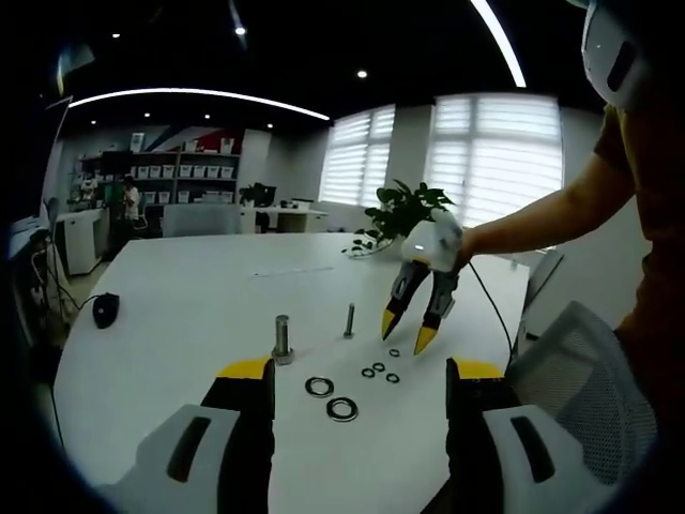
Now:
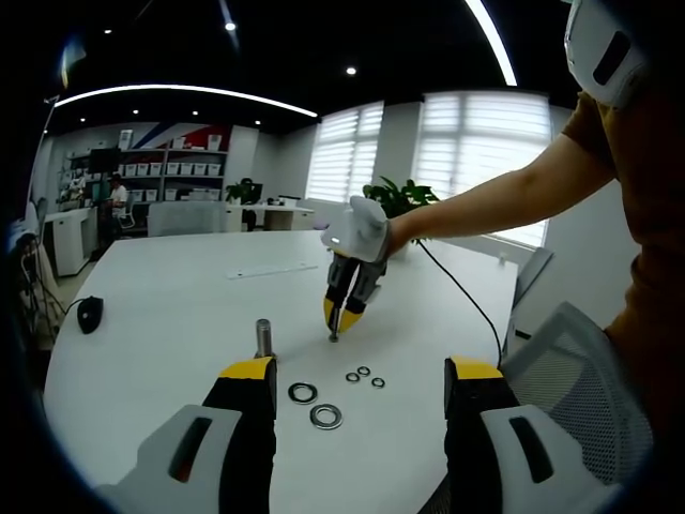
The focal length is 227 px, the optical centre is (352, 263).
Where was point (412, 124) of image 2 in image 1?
[424, 127]
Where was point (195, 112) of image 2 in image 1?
[207, 116]
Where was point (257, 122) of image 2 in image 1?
[269, 126]
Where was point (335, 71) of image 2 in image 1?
[347, 74]
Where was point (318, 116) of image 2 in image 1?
[330, 119]
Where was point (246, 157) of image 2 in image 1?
[259, 161]
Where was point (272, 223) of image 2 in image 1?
[285, 225]
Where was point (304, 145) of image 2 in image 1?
[317, 148]
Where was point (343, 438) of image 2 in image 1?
[357, 430]
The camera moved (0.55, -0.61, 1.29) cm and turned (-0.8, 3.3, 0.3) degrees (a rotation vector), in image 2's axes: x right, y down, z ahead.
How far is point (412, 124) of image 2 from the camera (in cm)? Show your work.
Same point in image 1: (424, 127)
Lens distortion: too large to triangulate
Depth by eye ≈ 246.0 cm
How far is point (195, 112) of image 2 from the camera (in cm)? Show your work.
Same point in image 1: (207, 116)
Lens distortion: too large to triangulate
Depth by eye ≈ 309.0 cm
